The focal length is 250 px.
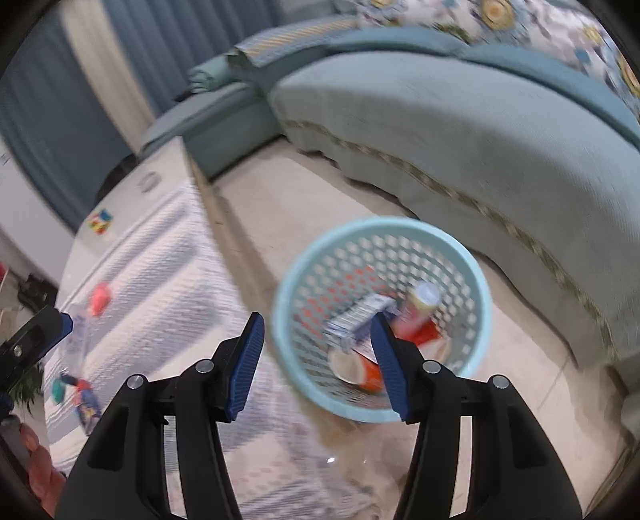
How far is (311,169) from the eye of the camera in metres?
1.06

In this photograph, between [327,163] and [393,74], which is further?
[327,163]

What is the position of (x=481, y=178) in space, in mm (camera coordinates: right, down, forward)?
(340, -172, 421)

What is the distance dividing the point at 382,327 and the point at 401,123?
57.0cm

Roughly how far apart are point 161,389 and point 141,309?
312mm

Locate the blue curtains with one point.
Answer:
[52,92]

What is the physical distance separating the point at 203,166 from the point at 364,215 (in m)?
0.92

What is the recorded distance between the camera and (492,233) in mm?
491

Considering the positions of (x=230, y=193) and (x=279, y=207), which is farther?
(x=230, y=193)

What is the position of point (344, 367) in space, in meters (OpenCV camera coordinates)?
(0.040, 0.179, 0.383)

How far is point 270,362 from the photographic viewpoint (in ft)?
0.68

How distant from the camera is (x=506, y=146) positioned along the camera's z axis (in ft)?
1.04

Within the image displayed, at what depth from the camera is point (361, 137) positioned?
26.74 inches

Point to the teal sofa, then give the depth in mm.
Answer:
(459, 132), 390 mm

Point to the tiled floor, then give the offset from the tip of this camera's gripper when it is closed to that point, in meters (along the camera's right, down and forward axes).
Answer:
(288,199), offset (-0.131, -0.282, 0.852)

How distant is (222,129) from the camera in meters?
1.08

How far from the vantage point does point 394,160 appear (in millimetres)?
633

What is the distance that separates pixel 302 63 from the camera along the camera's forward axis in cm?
88.5

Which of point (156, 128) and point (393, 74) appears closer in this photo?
point (393, 74)

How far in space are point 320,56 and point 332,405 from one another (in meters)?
1.31
